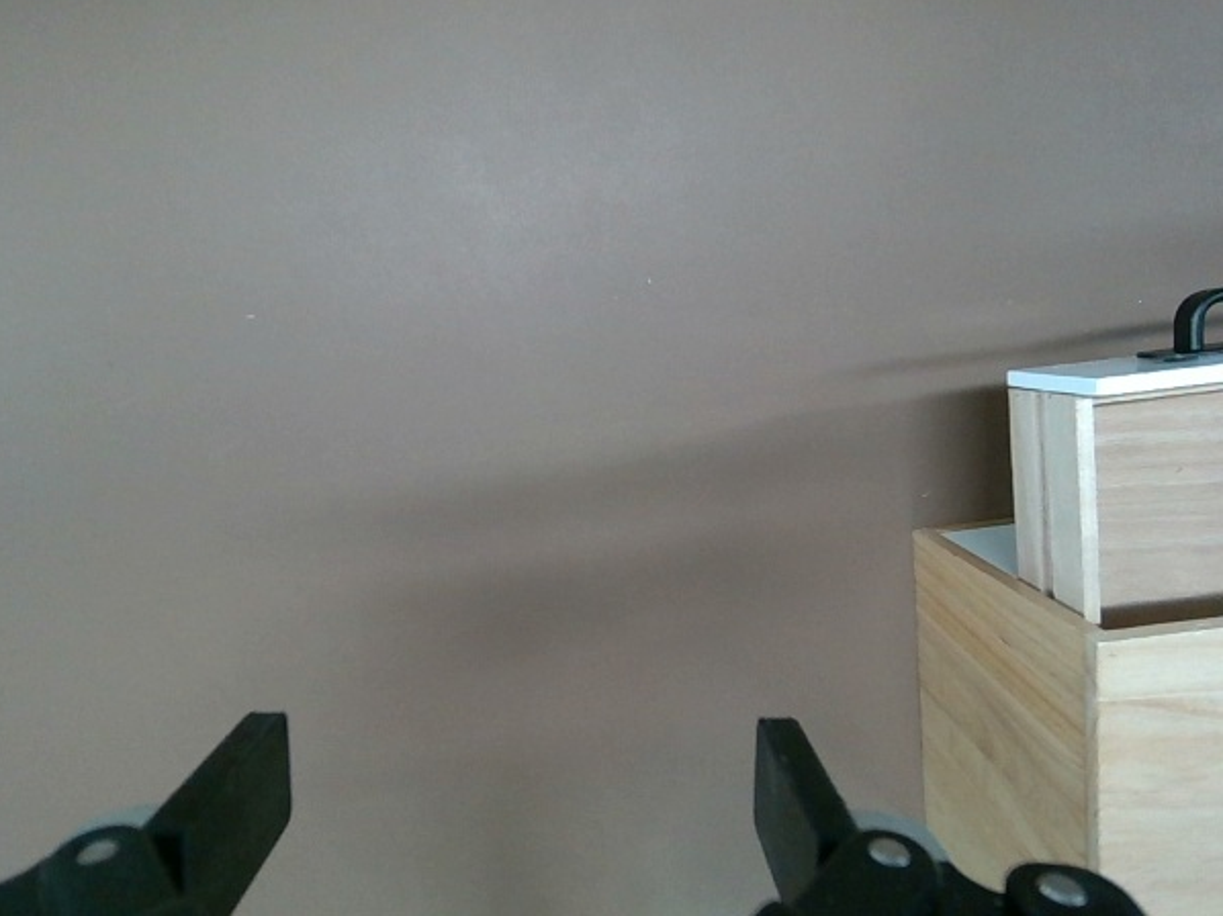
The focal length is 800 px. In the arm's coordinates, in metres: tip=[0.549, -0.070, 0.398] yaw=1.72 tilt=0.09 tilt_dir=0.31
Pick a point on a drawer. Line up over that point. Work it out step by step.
Drawer: pixel (1121, 475)
Spot straight below the gripper: (551, 420)
Gap right in the picture ≈ 0.328 m
Gap up in the picture ≈ -0.020 m
Picture right, in the arm's axes = (cos(yaw), sin(yaw)) = (cos(1.72), sin(1.72)) = (-0.149, 0.989)
Picture up, in the arm's axes = (-sin(yaw), cos(yaw)) = (-0.989, -0.149)
Move = gap right * picture right + gap up * picture up = 0.328 * (-0.149, 0.989) + (-0.020) * (-0.989, -0.149) = (-0.029, 0.327) m
New position = tip + move = (0.549, -0.070) + (-0.029, 0.327) = (0.520, 0.257) m
Distance to move = sqrt((-0.029)^2 + 0.327^2) = 0.328 m
Already lined up (within 0.02 m)? 0.328 >= 0.02, so no
